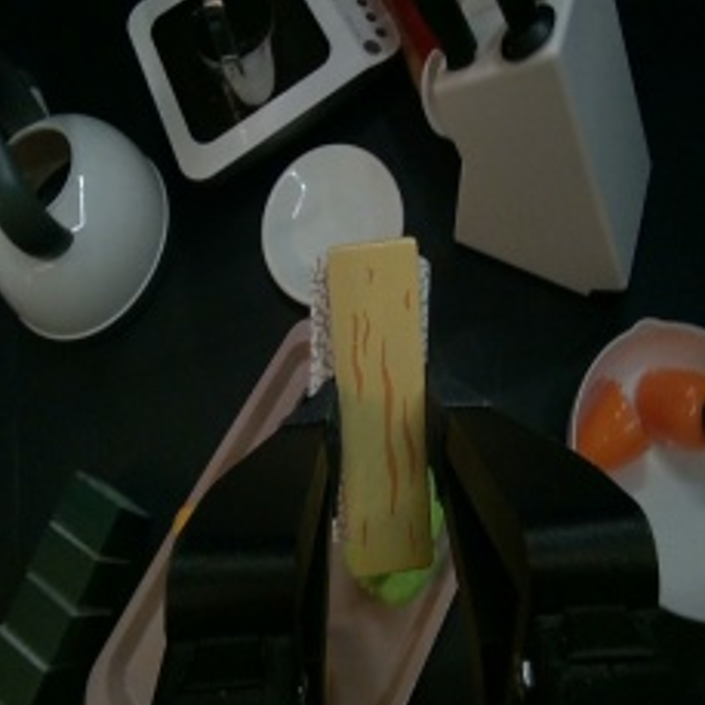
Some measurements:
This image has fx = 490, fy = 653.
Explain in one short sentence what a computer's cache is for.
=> A cache keeps frequently used data close at hand so it can be accessed faster.
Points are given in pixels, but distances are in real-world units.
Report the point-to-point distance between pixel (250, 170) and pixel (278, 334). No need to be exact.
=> 104 mm
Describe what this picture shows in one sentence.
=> A black gripper holds a flat yellow piece with orange streaks above a pinkish tray, on a dark surface with a white kettle, a knife block, a small white plate and a dish of orange items around it.
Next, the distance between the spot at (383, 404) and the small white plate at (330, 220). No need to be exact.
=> 225 mm
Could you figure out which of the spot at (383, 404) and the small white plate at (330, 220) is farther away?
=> The small white plate
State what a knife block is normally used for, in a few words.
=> Storing kitchen knives
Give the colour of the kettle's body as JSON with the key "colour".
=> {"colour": "white"}
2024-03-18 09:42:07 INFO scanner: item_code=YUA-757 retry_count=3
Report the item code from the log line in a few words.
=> YUA-757
